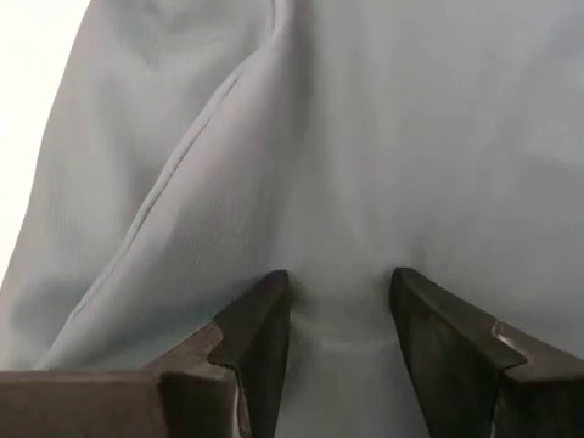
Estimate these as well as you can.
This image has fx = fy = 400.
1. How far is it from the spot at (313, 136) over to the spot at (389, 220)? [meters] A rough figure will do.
roughly 0.03 meters
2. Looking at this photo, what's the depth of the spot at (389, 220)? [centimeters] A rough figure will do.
roughly 11 centimeters
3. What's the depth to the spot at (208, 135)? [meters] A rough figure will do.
roughly 0.11 meters
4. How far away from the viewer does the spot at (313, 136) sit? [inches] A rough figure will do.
roughly 4 inches
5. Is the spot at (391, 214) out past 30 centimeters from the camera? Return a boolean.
false
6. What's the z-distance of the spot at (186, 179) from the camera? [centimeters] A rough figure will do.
roughly 10 centimeters
